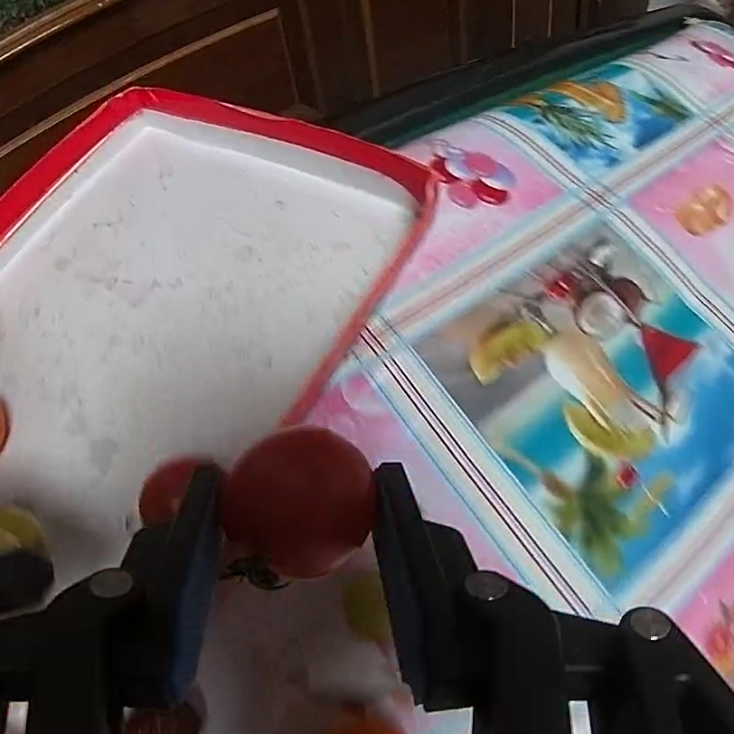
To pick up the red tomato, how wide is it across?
3.1 centimeters
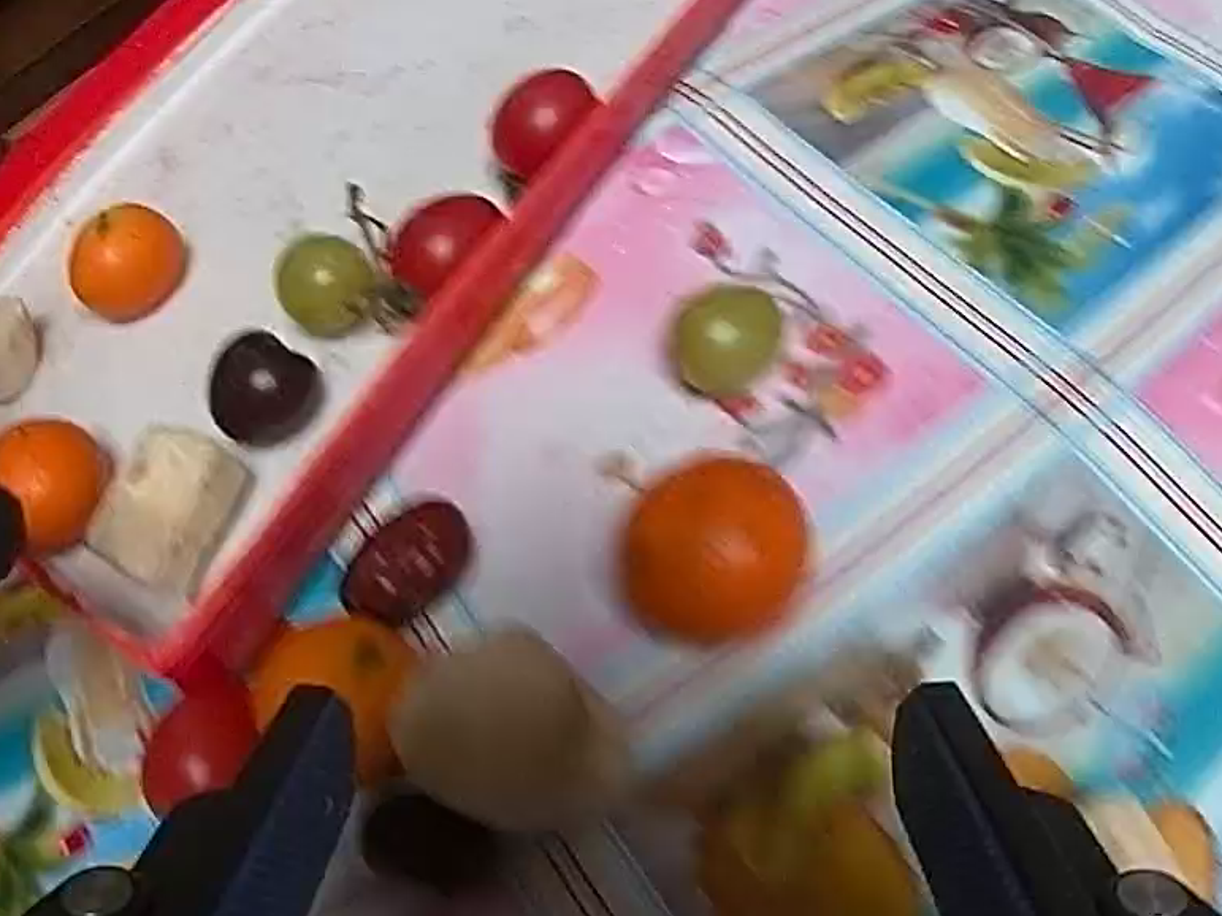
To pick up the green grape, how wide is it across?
2.5 centimeters
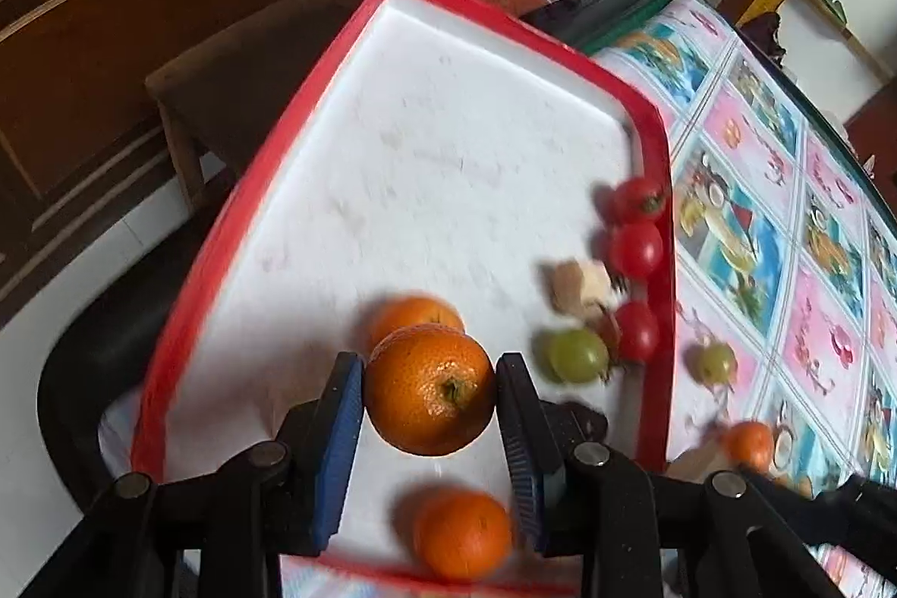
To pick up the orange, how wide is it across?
3.1 centimeters
